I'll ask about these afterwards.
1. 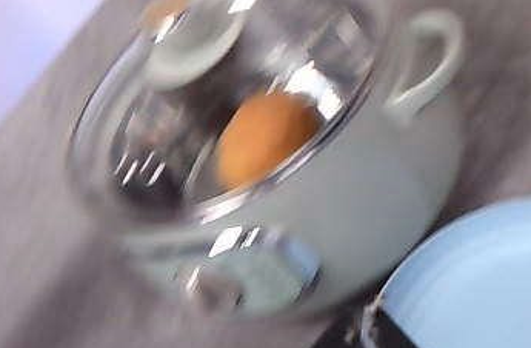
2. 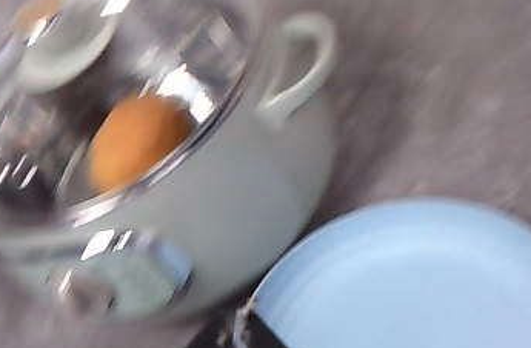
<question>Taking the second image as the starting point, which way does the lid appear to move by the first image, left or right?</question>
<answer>right</answer>
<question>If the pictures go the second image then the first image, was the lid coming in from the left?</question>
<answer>yes</answer>
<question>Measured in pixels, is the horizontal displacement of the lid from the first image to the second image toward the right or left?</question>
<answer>left</answer>
